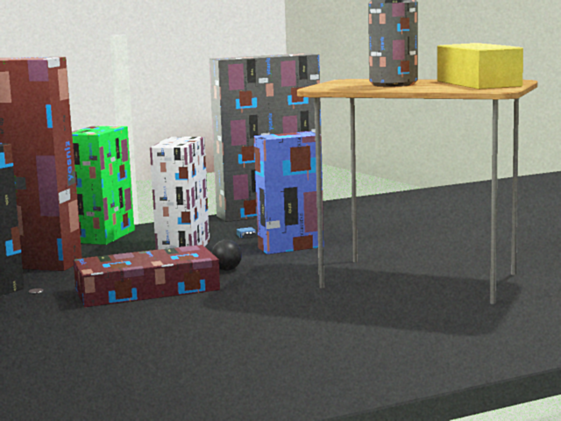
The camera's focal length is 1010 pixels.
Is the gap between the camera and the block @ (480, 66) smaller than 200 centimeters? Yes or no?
yes
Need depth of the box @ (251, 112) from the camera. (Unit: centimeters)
168 centimeters
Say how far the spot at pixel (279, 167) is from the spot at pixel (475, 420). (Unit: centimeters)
139 centimeters
